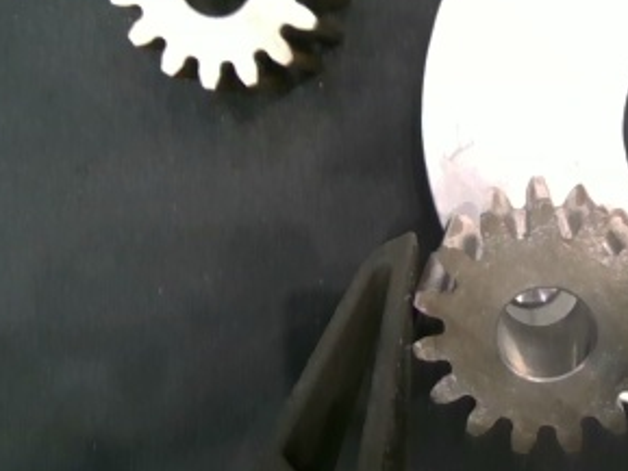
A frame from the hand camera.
Can you estimate how far pixel (283,435) is from pixel (494,124)? Answer in cm. No need to be exact. Answer in JSON.
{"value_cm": 9}

Tell me whether pixel (494,124) is closer to the camera than pixel (185,417). Answer in JSON.
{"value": true}

Depth order question: does pixel (283,435) come after pixel (211,79) going away from the camera? Answer in JSON.
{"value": false}

Work out how far pixel (242,435) is from the camera's viewpoint. Answer in cm. No need to be exact. Answer in JSON.
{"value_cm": 19}

How far is pixel (211,79) to pixel (327,22)? Answer in cm. No need to be exact. Answer in JSON.
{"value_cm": 3}

So how far away from us is pixel (327,22) in this picture? Answer in cm. No need to be exact. Answer in JSON.
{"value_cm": 16}

